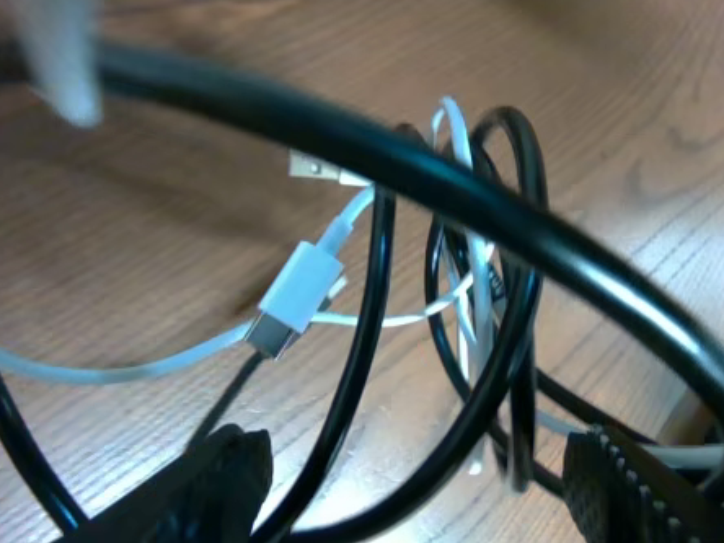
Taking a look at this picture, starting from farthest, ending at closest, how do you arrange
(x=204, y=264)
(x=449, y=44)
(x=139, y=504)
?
(x=449, y=44) → (x=204, y=264) → (x=139, y=504)

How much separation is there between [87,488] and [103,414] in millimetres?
26

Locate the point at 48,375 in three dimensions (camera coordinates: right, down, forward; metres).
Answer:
(-0.107, 0.036, 0.193)

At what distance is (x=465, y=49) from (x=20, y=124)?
218 millimetres

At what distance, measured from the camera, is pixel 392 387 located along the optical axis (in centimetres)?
25.9

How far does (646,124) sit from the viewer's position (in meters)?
0.374

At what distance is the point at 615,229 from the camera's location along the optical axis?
0.347 metres

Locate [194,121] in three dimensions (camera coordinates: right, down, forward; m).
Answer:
(-0.068, -0.062, 0.228)

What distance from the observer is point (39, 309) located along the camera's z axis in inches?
7.82

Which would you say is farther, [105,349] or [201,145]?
[201,145]

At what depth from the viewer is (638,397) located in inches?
13.55

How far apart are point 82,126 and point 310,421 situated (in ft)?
0.488

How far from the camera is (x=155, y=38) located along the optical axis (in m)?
0.223

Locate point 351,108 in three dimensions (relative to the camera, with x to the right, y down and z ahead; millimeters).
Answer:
(-4, -80, 261)

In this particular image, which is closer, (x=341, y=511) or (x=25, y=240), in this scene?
(x=25, y=240)

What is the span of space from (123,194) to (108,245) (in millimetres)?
20

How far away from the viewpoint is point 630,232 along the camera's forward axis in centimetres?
35.5

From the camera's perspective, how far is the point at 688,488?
0.066 metres

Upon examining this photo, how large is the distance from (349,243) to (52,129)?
4.86 inches

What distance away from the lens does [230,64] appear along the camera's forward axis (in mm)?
236

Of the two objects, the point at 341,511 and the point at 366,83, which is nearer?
the point at 341,511

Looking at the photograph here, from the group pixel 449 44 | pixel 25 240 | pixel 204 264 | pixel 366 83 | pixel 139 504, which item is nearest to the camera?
pixel 139 504

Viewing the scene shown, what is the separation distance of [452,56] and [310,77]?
0.090 metres
